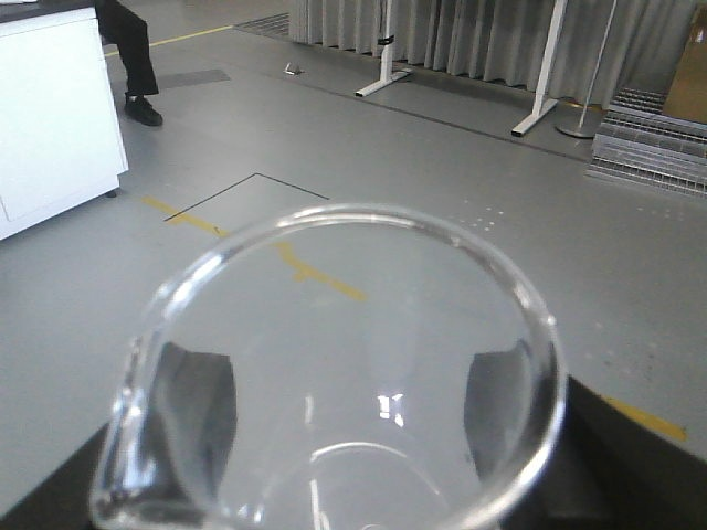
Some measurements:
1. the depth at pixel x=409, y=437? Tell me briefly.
Maybe 16 cm.
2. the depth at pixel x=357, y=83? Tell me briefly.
Maybe 369 cm.
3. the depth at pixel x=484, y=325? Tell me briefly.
Maybe 12 cm.
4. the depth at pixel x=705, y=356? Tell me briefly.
Maybe 167 cm.
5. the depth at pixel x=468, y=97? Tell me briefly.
Maybe 354 cm.
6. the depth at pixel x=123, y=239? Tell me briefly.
Maybe 207 cm.
